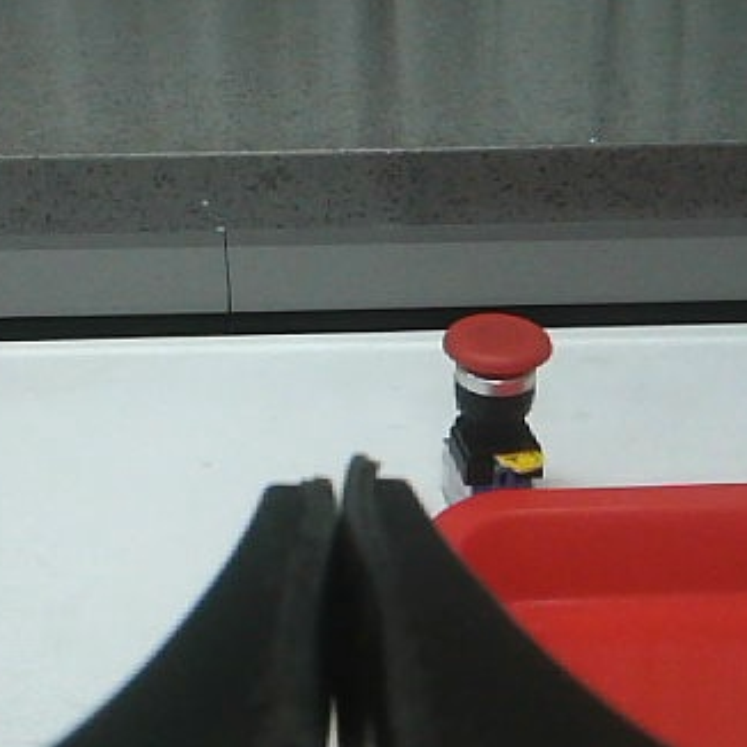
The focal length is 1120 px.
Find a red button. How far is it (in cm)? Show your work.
Location: (493, 344)
Opposite edges: (445, 346), (551, 346)
Span in pixels = 551 - 445 = 106 px
Real span: about 3.6 cm
Depth = focal length * real span / span in pixels = 1120 * 3.6 / 106 = 38.0 cm
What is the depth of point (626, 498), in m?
0.383
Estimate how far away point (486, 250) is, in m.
0.556
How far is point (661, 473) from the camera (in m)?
0.450
